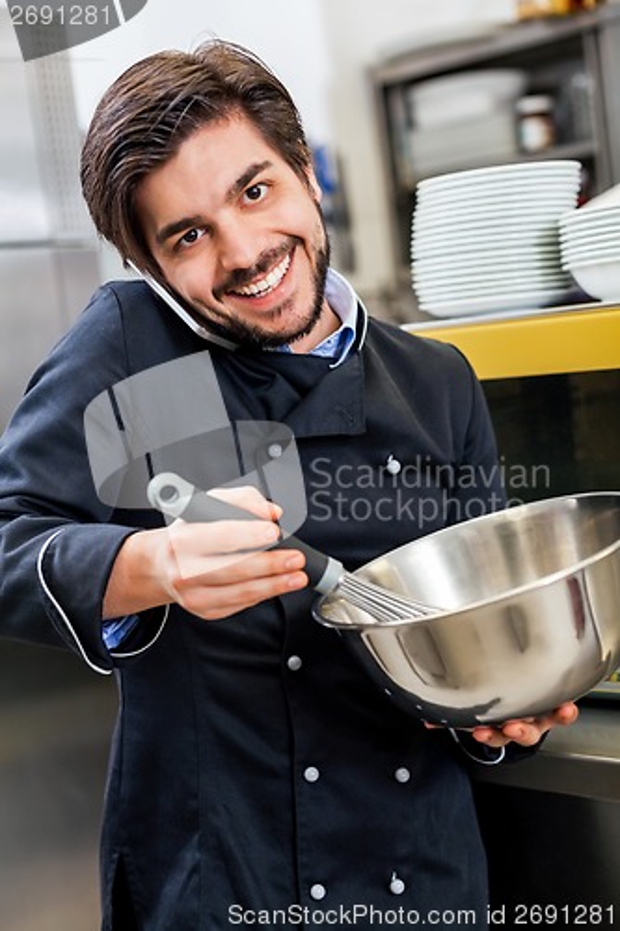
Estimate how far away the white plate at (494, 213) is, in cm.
118.6
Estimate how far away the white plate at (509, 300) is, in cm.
122.2
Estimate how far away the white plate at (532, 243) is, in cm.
119.4
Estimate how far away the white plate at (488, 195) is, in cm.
118.6
